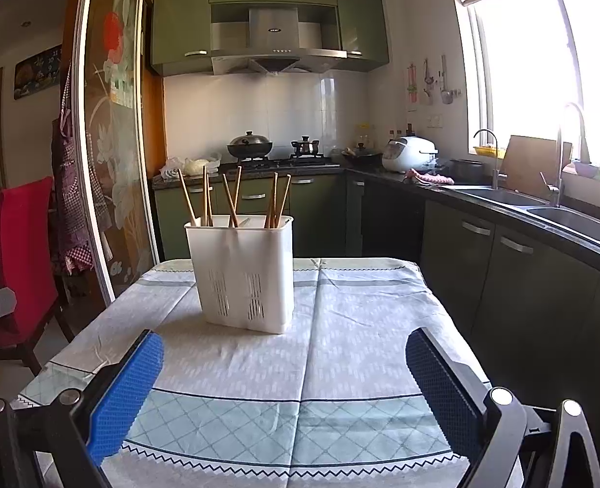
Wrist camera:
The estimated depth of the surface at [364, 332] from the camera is 16.3in.
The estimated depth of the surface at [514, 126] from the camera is 49.1in.
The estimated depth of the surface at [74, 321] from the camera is 62.9in.
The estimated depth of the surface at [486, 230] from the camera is 32.9in.
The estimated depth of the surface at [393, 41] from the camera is 74.2in.
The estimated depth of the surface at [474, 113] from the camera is 57.0in.
